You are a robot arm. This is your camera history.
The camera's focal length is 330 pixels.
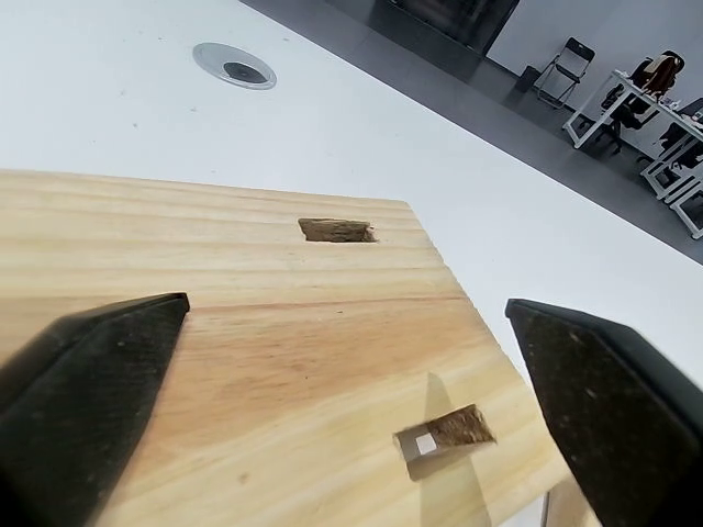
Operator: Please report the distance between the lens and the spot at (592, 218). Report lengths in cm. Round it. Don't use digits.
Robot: forty-one centimetres
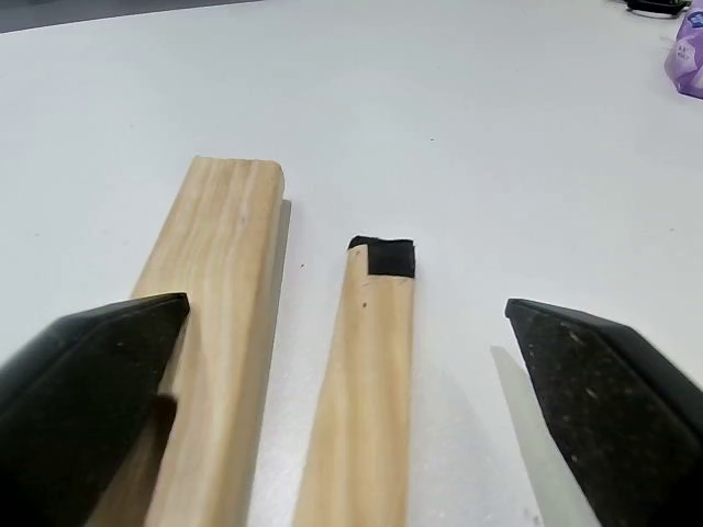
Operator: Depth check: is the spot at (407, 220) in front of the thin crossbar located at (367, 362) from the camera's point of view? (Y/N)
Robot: N
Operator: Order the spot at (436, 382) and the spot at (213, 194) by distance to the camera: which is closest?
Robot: the spot at (436, 382)
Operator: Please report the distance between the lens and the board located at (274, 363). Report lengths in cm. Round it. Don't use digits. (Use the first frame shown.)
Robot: ten centimetres
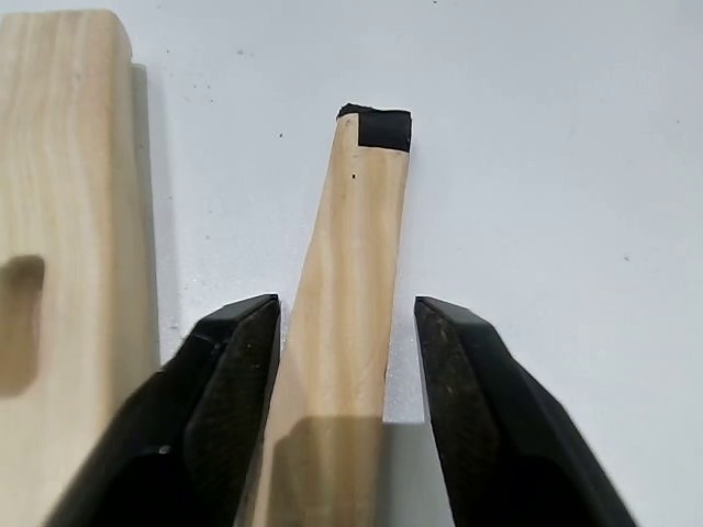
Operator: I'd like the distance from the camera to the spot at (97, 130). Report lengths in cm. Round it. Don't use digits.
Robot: ten centimetres
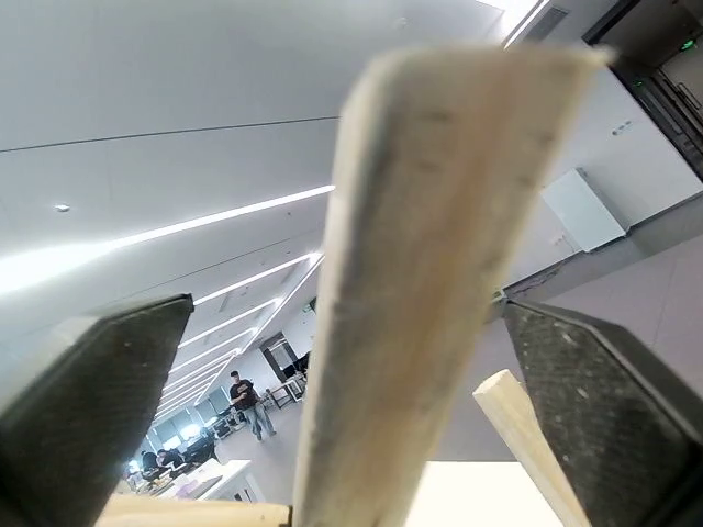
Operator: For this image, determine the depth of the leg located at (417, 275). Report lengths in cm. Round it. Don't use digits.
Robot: eight centimetres
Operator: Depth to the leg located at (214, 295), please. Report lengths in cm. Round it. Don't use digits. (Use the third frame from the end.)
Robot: ten centimetres
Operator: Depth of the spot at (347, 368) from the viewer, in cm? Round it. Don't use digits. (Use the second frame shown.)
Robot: nine centimetres
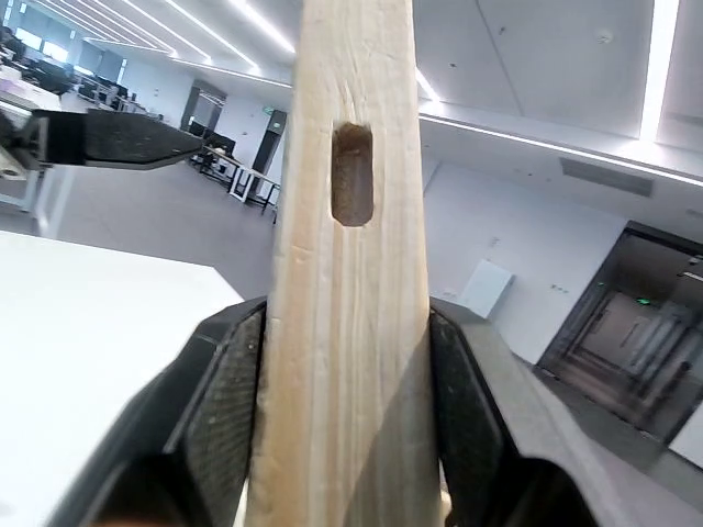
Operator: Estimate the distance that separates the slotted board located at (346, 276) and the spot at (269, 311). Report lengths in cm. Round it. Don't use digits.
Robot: two centimetres
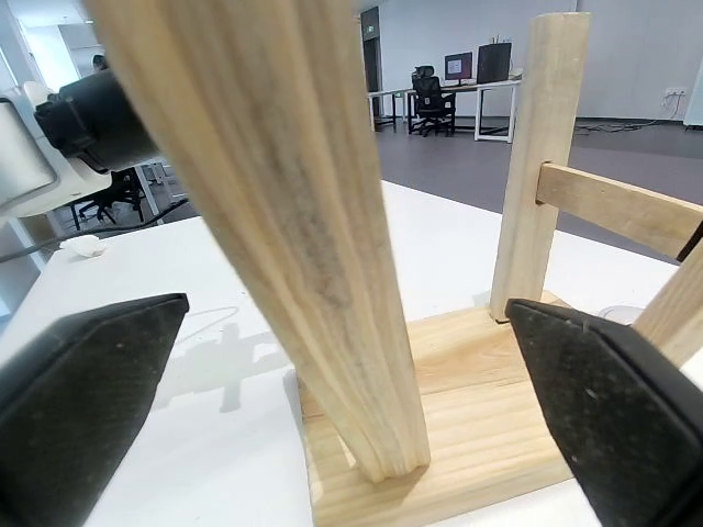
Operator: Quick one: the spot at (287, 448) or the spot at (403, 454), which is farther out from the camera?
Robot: the spot at (287, 448)
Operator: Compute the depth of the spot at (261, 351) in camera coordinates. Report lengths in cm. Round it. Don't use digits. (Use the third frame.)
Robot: nine centimetres
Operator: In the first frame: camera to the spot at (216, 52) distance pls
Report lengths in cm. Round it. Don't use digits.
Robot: twenty-seven centimetres
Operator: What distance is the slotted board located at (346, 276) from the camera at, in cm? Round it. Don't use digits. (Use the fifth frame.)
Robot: eight centimetres
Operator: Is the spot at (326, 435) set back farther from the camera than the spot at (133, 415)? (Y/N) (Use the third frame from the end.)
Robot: Y
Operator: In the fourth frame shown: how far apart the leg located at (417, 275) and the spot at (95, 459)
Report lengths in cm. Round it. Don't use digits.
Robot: seven centimetres
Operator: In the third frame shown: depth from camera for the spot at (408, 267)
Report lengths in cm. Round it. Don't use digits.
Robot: eleven centimetres
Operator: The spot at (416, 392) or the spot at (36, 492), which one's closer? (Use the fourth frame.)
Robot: the spot at (36, 492)
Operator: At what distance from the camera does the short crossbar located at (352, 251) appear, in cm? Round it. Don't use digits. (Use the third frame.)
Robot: nine centimetres
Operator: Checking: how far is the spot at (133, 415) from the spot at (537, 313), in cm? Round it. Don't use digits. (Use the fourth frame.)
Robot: nine centimetres
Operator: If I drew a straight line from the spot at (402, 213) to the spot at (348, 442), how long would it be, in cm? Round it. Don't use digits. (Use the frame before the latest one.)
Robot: six centimetres
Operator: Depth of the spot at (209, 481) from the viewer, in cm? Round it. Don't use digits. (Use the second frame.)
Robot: seven centimetres
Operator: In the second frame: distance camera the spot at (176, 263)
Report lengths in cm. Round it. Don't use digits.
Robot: eleven centimetres
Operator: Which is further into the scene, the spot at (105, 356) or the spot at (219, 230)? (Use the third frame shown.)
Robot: the spot at (219, 230)
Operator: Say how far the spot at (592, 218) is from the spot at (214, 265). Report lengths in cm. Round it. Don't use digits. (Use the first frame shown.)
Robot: forty-six centimetres
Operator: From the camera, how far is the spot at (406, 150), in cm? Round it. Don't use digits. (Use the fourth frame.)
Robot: seven centimetres
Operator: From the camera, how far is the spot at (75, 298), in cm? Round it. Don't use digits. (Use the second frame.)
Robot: twelve centimetres
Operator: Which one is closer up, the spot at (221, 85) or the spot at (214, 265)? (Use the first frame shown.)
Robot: the spot at (214, 265)
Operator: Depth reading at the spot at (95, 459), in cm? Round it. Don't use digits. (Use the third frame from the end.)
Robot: six centimetres
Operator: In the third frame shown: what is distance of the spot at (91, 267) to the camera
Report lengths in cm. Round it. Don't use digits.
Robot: eight centimetres
